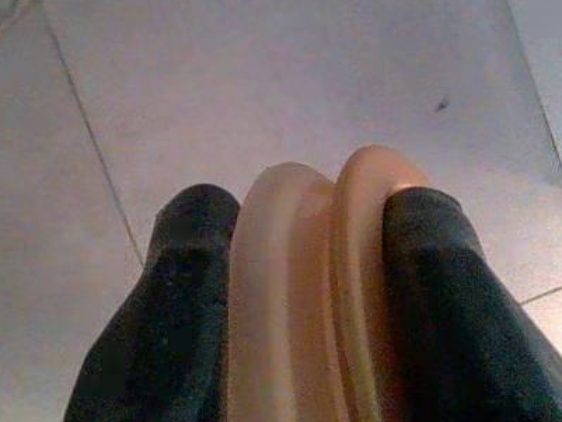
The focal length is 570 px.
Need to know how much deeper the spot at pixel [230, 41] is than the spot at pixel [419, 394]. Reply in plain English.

The depth gap between the spot at pixel [419, 394] and the farther spot at pixel [230, 41] is 0.571 m.

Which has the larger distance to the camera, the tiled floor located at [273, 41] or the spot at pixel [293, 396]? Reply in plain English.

Looking at the tiled floor located at [273, 41] and the spot at pixel [293, 396], the one further back is the tiled floor located at [273, 41].

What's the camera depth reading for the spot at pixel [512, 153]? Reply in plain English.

Looking through the camera, the spot at pixel [512, 153] is about 0.681 m away.

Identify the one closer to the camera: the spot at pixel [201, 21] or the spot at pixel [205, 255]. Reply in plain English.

Out of the spot at pixel [201, 21] and the spot at pixel [205, 255], closest to the camera is the spot at pixel [205, 255].

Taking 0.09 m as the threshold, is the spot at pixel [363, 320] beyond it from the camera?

No

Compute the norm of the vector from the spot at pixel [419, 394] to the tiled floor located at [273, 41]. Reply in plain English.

The distance separating the spot at pixel [419, 394] and the tiled floor located at [273, 41] is roughly 0.613 m.

